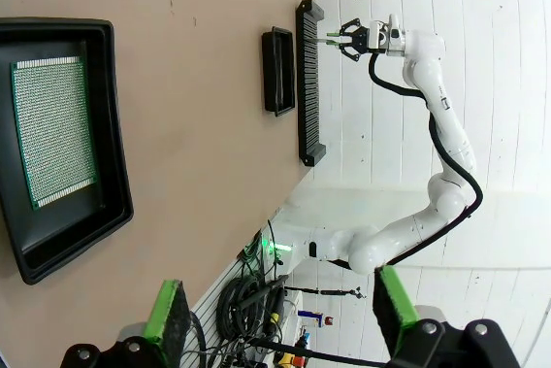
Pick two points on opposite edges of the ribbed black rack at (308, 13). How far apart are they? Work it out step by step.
Physical size ≈ 48.4 cm
Opposite edges: (309, 0), (311, 166)
Size in the image = √((311 − 309)² + (166 − 0)²) = 166 px
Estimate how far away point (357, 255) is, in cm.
108.1
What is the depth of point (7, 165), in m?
0.203
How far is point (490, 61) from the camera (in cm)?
182.2
